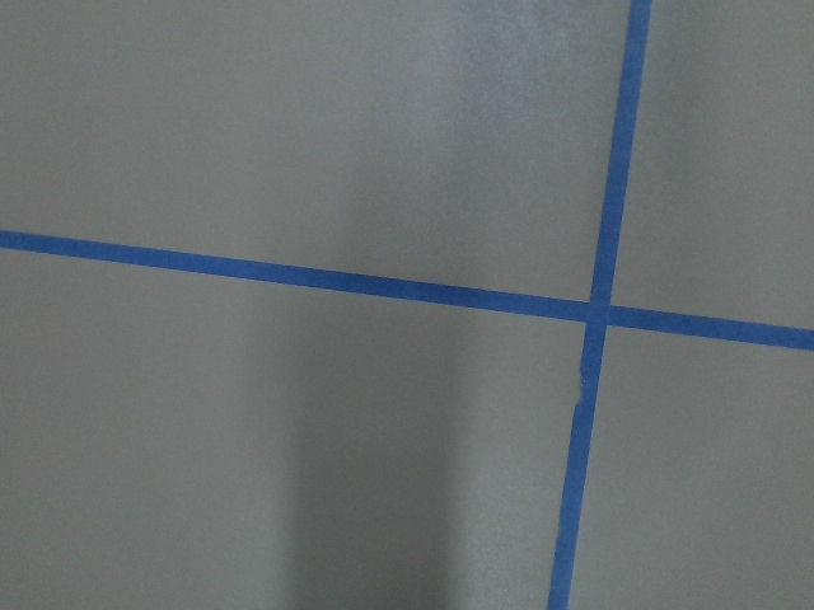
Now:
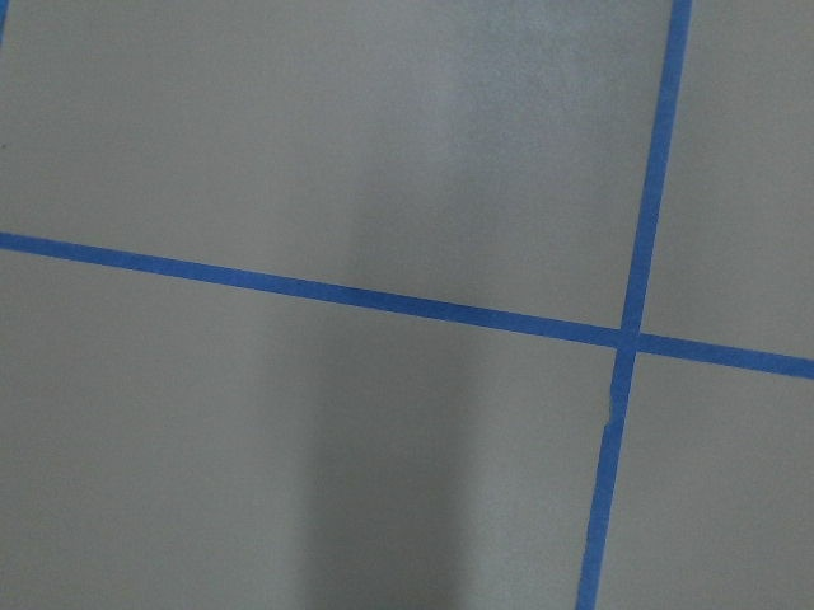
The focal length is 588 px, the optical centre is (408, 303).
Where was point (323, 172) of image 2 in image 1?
[280, 149]
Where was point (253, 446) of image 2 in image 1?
[219, 434]
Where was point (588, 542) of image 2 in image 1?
[562, 520]
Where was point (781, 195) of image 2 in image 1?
[752, 158]
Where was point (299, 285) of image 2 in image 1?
[260, 268]
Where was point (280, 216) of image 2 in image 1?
[238, 197]
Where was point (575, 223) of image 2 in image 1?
[541, 194]
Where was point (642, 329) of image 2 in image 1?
[613, 302]
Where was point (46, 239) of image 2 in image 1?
out of view
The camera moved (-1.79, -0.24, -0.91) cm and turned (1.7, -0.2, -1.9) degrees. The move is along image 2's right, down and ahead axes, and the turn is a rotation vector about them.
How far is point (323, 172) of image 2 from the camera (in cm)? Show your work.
Match in image 1: (280, 149)
Lens distortion: small
Without the rotation = (280, 149) rotated by (-1.7, 0.2, 1.9) degrees = (288, 164)
Shift in x = 288 - 323 = -35 px
Pixels from centre = 288 - 408 = -120 px
Depth = (focal length * move right - pixels from centre * move ahead) / shift = (588 * (-1.79) - (-120) * (-0.91)) / (-35) = (-1052.52 - 109.2) / (-35) = -1161.72 / (-35) = 33.2 cm
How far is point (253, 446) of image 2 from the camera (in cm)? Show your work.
Match in image 1: (219, 434)
Lens distortion: small
Without the rotation = (219, 434) rotated by (-1.7, 0.2, 1.9) degrees = (215, 446)
Shift in x = 215 - 253 = -38 px
Pixels from centre = 215 - 408 = -193 px
Depth = (focal length * move right - pixels from centre * move ahead) / shift = (588 * (-1.79) - (-193) * (-0.91)) / (-38) = (-1052.52 - 175.63) / (-38) = -1228.15 / (-38) = 32.3 cm
